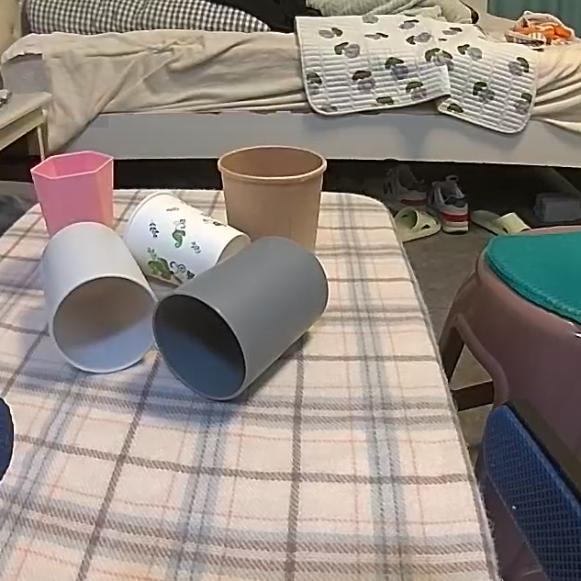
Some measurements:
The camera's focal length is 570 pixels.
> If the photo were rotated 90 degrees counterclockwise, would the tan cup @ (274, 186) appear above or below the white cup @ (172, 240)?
Above.
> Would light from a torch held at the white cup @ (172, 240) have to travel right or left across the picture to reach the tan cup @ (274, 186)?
Right.
